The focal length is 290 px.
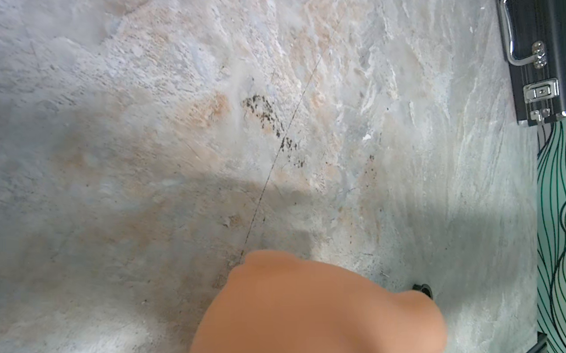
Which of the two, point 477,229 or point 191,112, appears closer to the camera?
point 191,112

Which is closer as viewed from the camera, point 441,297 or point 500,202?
point 441,297

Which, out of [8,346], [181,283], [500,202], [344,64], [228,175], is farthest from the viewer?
[500,202]

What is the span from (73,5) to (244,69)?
8.5 cm

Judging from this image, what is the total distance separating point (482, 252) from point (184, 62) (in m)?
0.43

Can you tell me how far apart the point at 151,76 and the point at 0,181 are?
0.252 ft

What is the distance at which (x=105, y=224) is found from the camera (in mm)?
135

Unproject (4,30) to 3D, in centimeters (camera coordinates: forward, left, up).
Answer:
(12.3, 11.1, 5.4)

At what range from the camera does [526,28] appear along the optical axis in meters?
0.46

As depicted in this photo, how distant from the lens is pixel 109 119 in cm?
14.1

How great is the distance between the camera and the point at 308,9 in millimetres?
227

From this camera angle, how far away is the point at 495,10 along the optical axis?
0.47 metres

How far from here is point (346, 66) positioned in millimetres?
249

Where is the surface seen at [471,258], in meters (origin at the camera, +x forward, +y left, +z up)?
(0.376, -0.245, -0.101)

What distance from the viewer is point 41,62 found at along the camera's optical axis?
0.423ft

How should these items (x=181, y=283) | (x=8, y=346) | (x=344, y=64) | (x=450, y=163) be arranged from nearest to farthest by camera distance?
(x=8, y=346), (x=181, y=283), (x=344, y=64), (x=450, y=163)

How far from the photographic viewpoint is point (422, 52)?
0.33 meters

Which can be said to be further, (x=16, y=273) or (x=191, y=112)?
(x=191, y=112)

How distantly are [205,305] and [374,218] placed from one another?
0.16m

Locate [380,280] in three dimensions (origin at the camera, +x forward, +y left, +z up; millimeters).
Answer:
(256, -87, -88)

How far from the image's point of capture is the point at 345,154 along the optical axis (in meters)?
0.24

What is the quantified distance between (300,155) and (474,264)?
32.1cm

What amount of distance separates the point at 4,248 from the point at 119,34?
10.1cm
